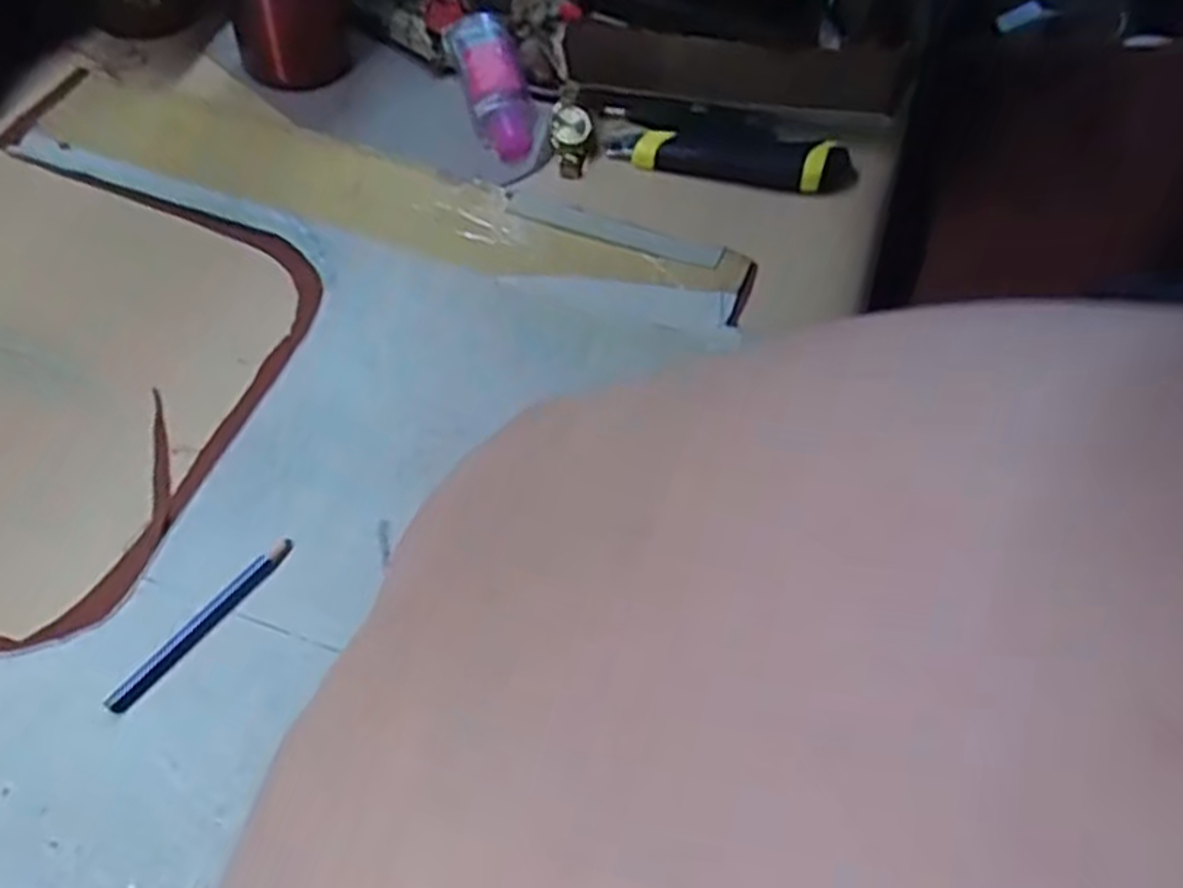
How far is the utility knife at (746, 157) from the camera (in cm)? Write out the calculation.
Edge pixels: (603, 150), (856, 171)
Real span parallel to the image plane ~ 16.7 cm
Span in the image = sqrt((856 - 603)**2 + (171 - 150)**2) = 254 px
Focal length ~ 940 px
Distance from the camera = focal length * real span / span in the image = 940 * 16.7 / 254 = 61.8 cm
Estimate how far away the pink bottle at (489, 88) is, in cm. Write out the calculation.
Edge pixels: (467, 14), (520, 162)
Real span parallel to the image plane ~ 10.5 cm
Span in the image = sqrt((520 - 467)**2 + (162 - 14)**2) = 157 px
Distance from the camera = focal length * real span / span in the image = 940 * 10.5 / 157 = 62.9 cm
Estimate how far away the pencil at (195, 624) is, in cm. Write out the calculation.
Edge pixels: (109, 710), (291, 540)
Real span parallel to the image plane ~ 11.2 cm
Span in the image = sqrt((291 - 109)**2 + (710 - 540)**2) = 249 px
Distance from the camera = focal length * real span / span in the image = 940 * 11.2 / 249 = 42.3 cm
